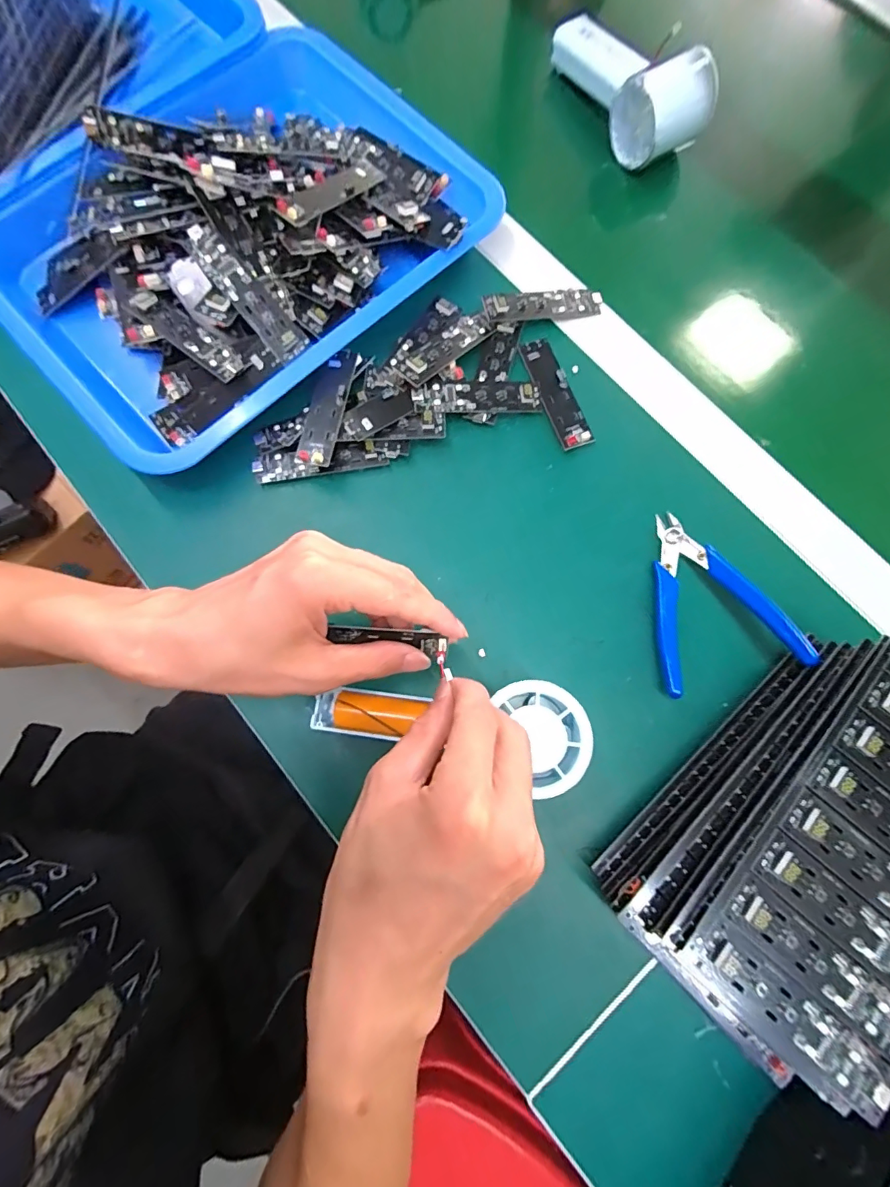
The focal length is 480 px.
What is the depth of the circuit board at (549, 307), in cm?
36.1
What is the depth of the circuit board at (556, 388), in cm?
34.7
